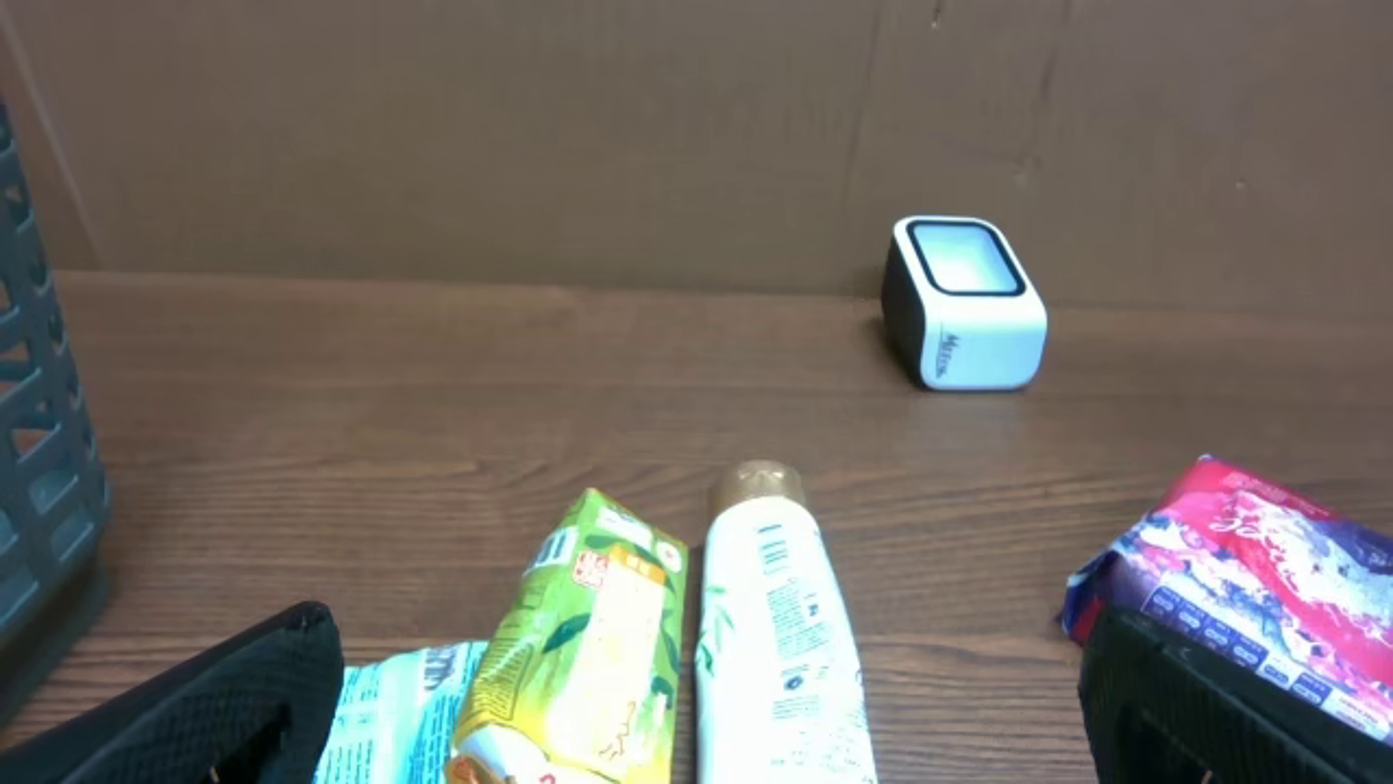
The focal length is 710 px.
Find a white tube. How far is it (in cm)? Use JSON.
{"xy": [780, 700], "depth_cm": 23.6}
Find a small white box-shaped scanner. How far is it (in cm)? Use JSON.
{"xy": [960, 301], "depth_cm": 48.0}
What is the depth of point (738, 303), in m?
0.607
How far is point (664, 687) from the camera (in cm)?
24.4
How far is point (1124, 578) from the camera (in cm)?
28.6
